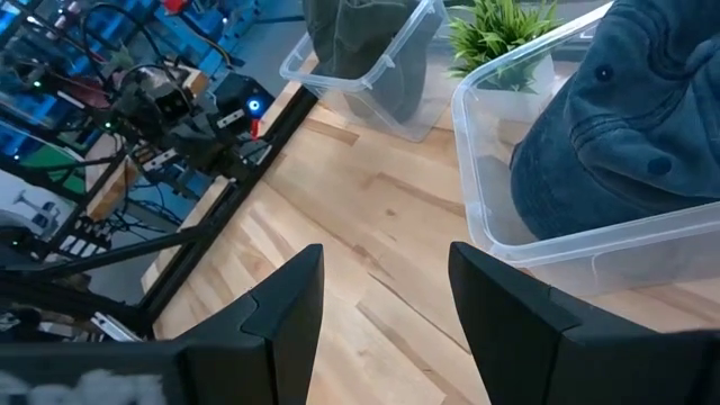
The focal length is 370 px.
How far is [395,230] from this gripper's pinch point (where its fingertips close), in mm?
386

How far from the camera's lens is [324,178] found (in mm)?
647

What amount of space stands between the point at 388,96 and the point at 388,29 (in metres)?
0.078

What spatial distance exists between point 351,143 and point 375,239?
214 millimetres

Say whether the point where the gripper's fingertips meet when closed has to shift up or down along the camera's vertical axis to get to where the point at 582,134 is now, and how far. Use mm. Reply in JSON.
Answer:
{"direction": "up", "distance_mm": 57}

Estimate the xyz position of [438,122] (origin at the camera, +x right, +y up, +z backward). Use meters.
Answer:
(0.120, 0.118, -0.544)

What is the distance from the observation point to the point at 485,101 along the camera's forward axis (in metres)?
0.336

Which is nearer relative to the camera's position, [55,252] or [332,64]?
[332,64]

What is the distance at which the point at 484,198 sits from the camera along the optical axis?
26.4cm

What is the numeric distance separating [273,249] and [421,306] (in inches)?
12.27

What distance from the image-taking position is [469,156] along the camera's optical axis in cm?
28.4

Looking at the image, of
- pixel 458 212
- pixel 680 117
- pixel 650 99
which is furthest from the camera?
pixel 458 212

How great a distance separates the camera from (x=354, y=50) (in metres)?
0.450

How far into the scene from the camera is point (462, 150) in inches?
11.46

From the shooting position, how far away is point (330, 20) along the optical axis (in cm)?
47.0

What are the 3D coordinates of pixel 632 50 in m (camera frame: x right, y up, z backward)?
(0.154, 0.085, -0.203)

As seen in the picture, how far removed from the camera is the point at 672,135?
0.628 feet

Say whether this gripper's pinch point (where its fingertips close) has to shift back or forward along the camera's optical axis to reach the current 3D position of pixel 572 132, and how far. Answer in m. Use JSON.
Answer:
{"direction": "forward", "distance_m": 0.110}

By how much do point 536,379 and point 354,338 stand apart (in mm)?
403

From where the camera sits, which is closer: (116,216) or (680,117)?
(680,117)

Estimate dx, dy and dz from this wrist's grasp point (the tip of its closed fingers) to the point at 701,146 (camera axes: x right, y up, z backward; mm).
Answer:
(159, 46, -70)

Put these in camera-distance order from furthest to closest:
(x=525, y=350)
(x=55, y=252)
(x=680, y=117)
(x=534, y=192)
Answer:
1. (x=55, y=252)
2. (x=534, y=192)
3. (x=680, y=117)
4. (x=525, y=350)

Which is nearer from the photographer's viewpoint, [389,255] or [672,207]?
[672,207]

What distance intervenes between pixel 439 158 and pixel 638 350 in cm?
47.5

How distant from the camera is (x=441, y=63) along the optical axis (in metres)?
0.500

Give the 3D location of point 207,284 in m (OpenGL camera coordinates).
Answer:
(-0.291, -0.160, -0.708)

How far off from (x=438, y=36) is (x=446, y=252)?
27.7 cm
